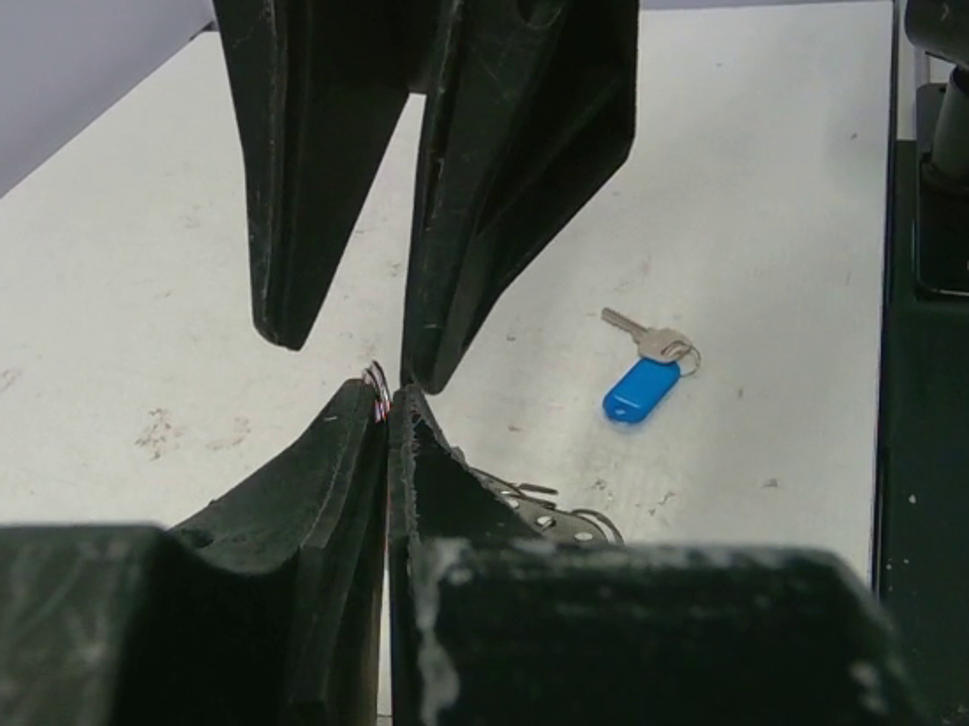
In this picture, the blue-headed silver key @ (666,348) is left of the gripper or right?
right
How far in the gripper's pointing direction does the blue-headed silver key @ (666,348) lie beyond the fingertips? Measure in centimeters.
15.2
